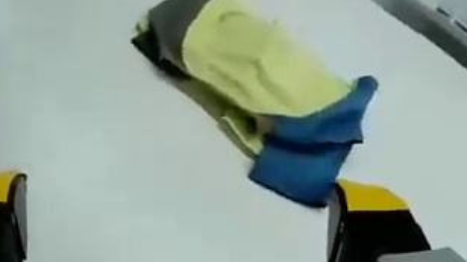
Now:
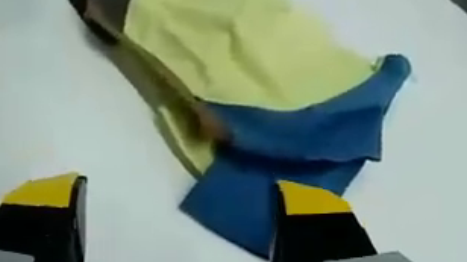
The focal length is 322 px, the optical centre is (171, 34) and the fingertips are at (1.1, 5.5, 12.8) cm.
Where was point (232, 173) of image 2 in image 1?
[276, 153]
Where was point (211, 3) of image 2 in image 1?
[241, 46]
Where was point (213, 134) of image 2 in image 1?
[263, 130]
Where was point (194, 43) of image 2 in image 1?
[234, 74]
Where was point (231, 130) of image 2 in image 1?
[274, 126]
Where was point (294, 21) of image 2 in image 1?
[297, 57]
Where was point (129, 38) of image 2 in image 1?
[193, 74]
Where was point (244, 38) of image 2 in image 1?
[267, 70]
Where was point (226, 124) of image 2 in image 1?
[272, 123]
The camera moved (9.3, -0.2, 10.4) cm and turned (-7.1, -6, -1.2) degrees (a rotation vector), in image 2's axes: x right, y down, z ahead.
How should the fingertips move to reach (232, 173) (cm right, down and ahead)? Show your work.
In image 1: (276, 153)
Lens distortion: too large to triangulate
Depth by eye ≈ 18.0 cm
Right of the camera ≈ 3.7 cm
Down from the camera ≈ 8.5 cm
From the fingertips = (right, down, depth) - fingertips = (3.7, 8.5, 18.0) - (1.1, 5.5, 12.8) = (2.6, 3.0, 5.2) cm
Between the fingers? no
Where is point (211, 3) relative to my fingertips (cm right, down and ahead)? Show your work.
In image 1: (241, 46)
Lens distortion: small
Without the rotation = (241, 46) rotated by (7.1, 6, 1.2) degrees = (278, 8)
Disparity in x = 278 - 211 = 67 px
Pixels from centre = 278 - 171 = 107 px
Depth = (focal length * move right - pixels from centre * move ahead) / disparity = (322 * 9.3 - 107 * 10.4) / 67 = (2994.6 - 1112.8) / 67 = 1881.8 / 67 = 28.1 cm
Right of the camera = (x - centre x) * depth / focal length = (211 - 171) * 28.1 / 322 = 3.5 cm
Down from the camera = (y - centre y) * depth / focal length = (3 - 34) * 28.1 / 322 = -2.7 cm
From the fingertips = (right, down, depth) - fingertips = (3.5, -2.7, 28.1) - (1.1, 5.5, 12.8) = (2.4, -8.2, 15.3) cm
Between the fingers? no
